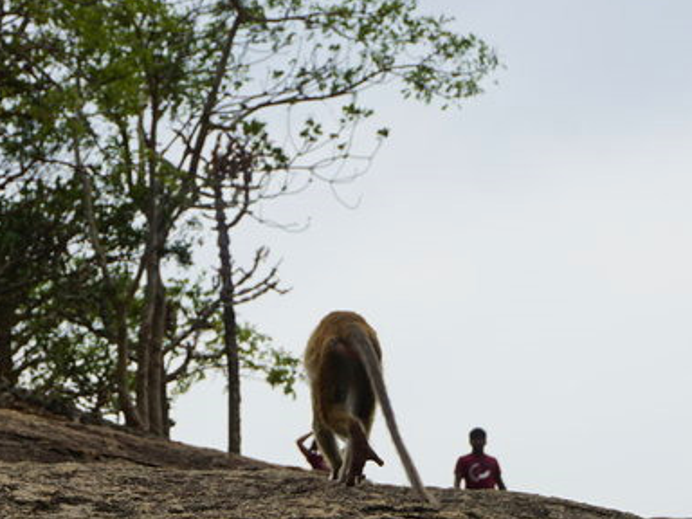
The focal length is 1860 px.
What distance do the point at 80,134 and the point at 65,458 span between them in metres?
16.0

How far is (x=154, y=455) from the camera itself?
12.1 metres

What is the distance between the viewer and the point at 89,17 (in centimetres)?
2323

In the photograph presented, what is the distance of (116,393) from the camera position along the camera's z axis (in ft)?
97.3

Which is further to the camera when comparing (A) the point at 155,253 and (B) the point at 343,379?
(A) the point at 155,253

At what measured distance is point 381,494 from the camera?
6.88 metres

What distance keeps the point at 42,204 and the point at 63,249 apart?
2.50ft

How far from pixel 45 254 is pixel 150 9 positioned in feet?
13.0

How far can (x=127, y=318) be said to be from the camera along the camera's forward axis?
2816cm

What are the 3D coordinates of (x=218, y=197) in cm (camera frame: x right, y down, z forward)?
(-193, -94, 2809)

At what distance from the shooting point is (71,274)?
27809 mm

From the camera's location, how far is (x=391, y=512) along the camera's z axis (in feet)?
20.5

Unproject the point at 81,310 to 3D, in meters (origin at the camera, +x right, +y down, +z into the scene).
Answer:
(-4.04, 0.79, 28.27)

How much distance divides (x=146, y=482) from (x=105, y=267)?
2066cm

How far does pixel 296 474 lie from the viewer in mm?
8212

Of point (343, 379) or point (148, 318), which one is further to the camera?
point (148, 318)

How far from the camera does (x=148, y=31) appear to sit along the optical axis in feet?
88.4

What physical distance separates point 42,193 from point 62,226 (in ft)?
1.87

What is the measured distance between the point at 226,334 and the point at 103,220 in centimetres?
253

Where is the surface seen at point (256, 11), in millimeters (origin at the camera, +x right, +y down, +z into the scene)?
(-1361, -3777, 28179)
